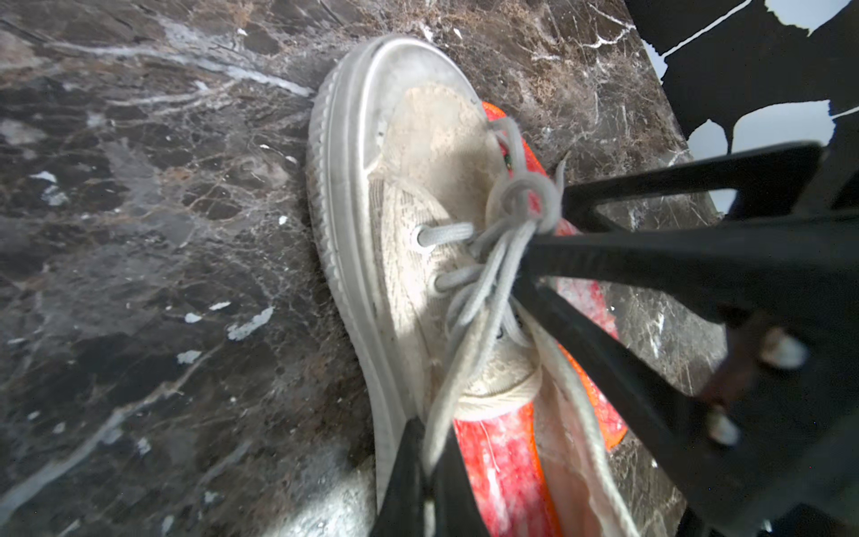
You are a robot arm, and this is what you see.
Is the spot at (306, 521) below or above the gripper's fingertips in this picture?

below

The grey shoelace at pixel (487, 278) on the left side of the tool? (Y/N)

N

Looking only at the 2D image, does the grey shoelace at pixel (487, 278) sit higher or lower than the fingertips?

higher

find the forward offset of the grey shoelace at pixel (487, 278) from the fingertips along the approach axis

20 mm

